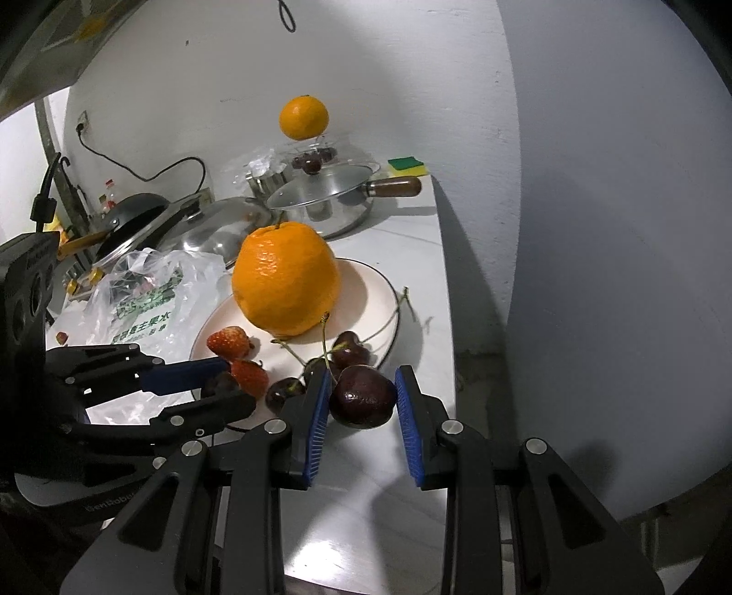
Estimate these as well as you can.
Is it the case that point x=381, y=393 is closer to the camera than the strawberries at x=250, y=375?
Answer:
yep
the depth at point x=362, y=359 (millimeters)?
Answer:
185 mm from the camera.
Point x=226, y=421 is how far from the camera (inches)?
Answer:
Somewhere near 5.0 in.
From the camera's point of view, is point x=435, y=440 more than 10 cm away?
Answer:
nope
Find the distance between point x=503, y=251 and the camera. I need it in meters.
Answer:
Its depth is about 0.696 m.
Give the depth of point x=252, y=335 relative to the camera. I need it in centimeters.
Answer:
Roughly 25.2 cm.
